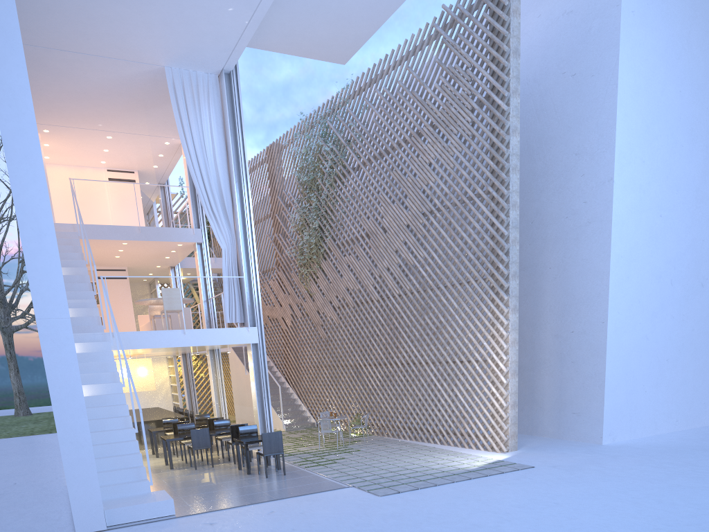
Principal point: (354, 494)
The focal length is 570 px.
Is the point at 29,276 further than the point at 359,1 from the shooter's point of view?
No

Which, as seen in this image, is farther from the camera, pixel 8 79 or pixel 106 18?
pixel 106 18

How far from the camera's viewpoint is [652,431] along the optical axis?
6186mm

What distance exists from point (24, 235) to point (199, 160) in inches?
110

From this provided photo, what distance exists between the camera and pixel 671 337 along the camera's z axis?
604 centimetres

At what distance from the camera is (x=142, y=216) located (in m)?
8.12

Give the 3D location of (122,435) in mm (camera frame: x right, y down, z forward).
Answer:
(-1882, -486, 4629)

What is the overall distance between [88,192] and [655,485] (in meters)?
7.96

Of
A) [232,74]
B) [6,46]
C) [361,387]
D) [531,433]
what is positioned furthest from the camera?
[361,387]

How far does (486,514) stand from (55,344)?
9.56ft

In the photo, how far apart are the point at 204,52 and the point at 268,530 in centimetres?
446

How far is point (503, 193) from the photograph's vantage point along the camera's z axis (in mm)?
5262

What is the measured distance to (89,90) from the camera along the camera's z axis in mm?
5616

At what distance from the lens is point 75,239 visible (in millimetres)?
6447

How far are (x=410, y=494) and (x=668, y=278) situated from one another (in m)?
3.89

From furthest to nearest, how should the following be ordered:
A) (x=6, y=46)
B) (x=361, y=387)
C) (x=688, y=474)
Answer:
(x=361, y=387), (x=688, y=474), (x=6, y=46)

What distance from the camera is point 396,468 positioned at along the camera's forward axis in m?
5.28

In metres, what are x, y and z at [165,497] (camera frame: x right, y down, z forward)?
(-1.39, 0.01, 4.19)

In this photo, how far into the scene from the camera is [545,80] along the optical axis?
5751 millimetres

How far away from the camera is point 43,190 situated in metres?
3.36

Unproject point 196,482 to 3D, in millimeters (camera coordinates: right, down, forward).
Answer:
(-1452, -117, 5227)

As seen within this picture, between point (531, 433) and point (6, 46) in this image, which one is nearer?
point (6, 46)

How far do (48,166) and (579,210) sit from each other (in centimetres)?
672
